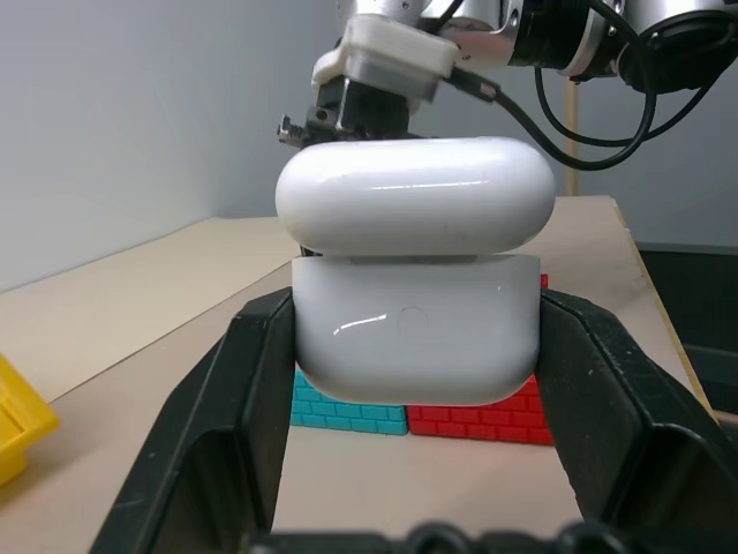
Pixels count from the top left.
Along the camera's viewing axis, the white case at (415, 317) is 3.4 in out.
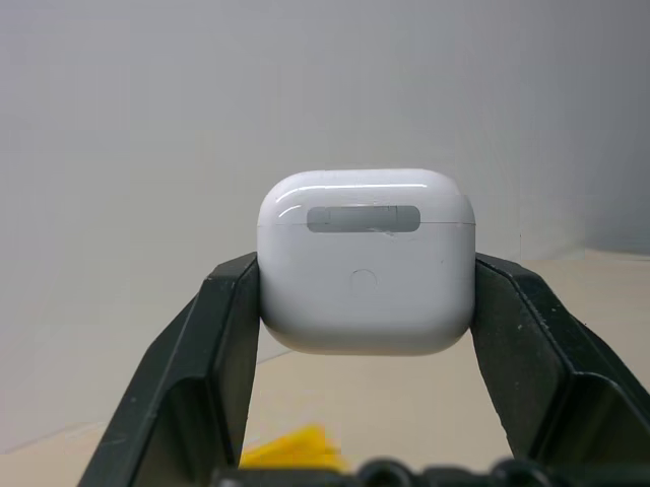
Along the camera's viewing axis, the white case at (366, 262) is 3.4 in out.
